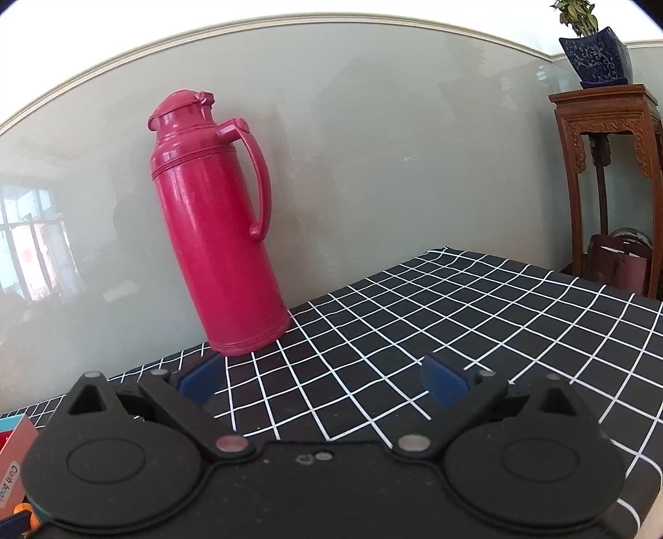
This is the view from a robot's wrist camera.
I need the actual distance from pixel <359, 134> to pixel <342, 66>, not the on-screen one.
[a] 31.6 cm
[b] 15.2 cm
[b] 15.2 cm
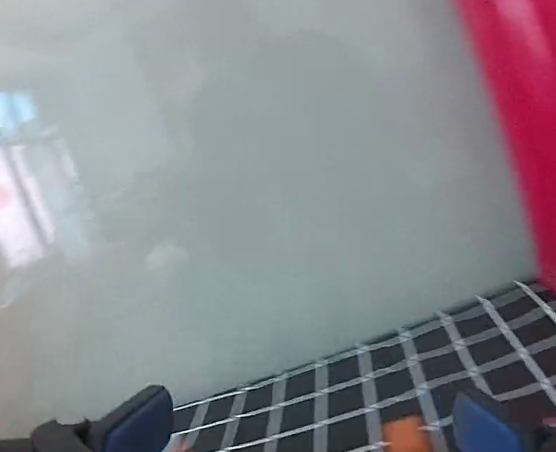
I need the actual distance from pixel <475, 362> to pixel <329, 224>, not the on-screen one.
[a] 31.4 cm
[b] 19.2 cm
[b] 19.2 cm
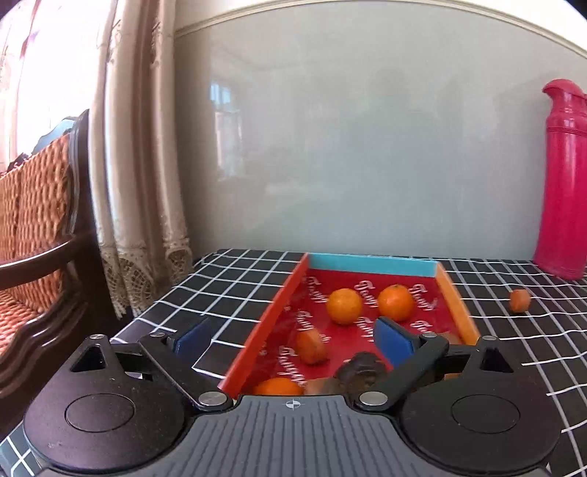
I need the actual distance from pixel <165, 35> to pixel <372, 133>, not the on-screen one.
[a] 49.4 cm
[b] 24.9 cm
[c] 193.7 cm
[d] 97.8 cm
[a] 49.4 cm
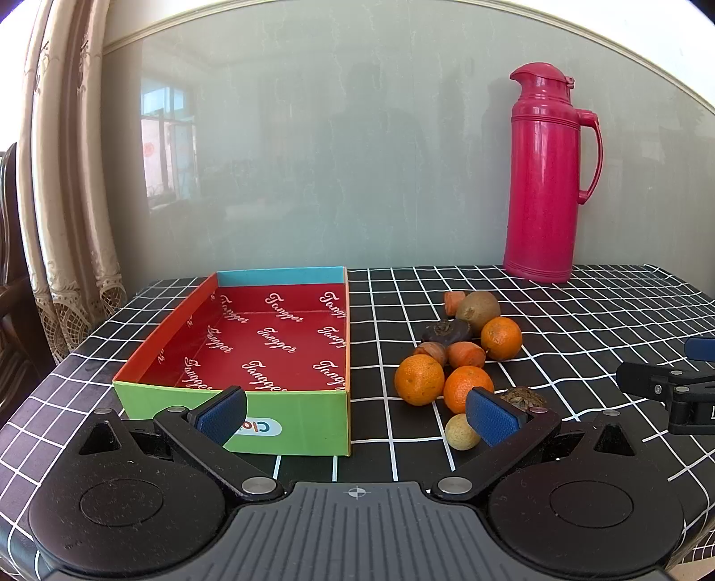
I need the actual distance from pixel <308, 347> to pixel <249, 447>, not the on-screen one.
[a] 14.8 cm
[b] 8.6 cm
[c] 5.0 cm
[a] 14.8 cm
